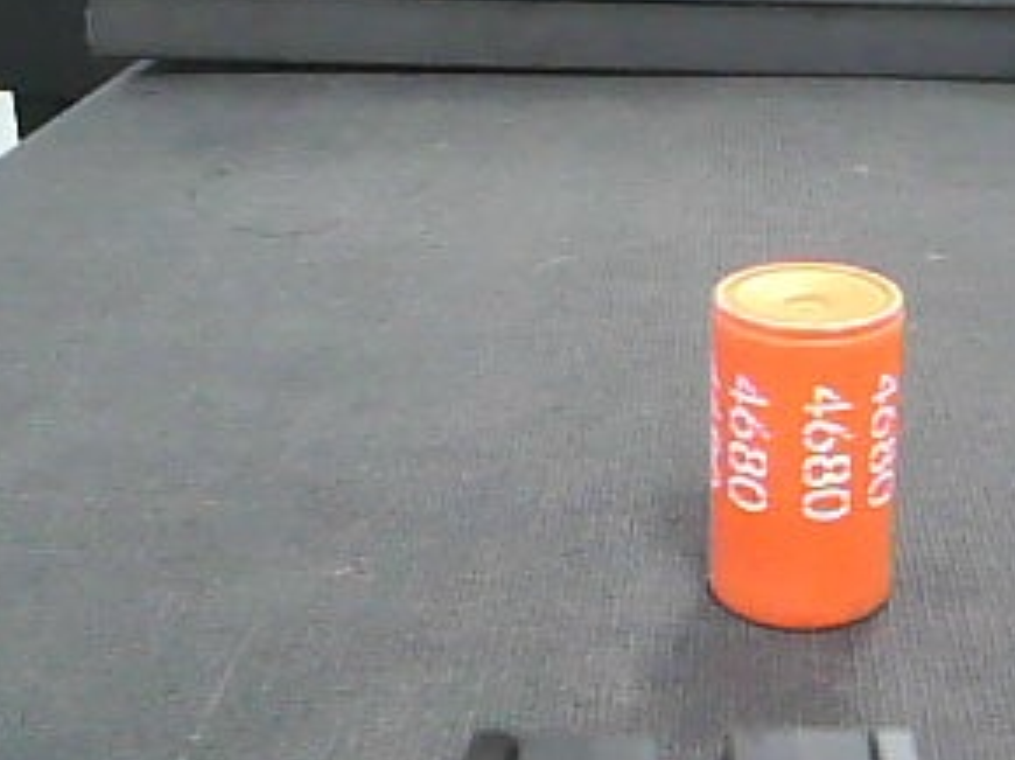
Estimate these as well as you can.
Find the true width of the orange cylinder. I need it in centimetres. 4.4
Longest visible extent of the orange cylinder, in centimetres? 8.8
